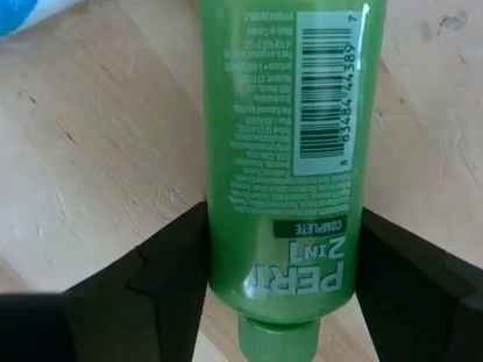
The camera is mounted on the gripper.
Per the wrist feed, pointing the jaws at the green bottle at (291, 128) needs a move up.
